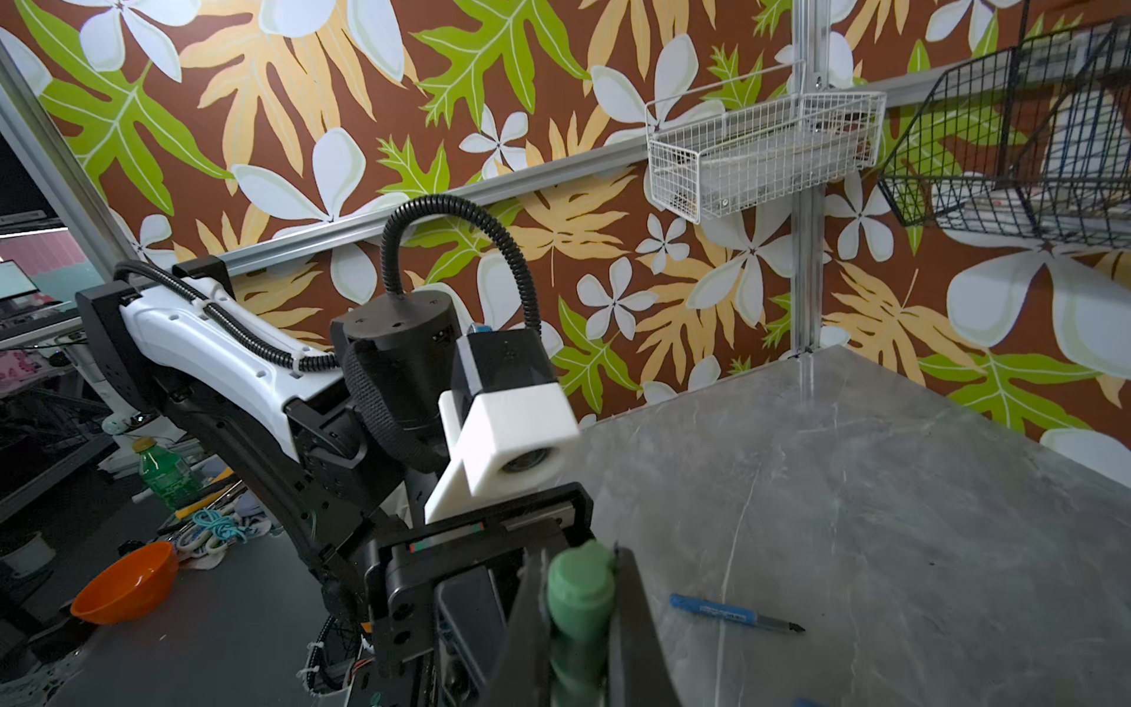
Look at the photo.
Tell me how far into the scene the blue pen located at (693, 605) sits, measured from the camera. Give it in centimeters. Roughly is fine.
41 centimeters

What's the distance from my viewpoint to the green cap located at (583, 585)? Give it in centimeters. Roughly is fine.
7 centimeters

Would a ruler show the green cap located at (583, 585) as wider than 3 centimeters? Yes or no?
No

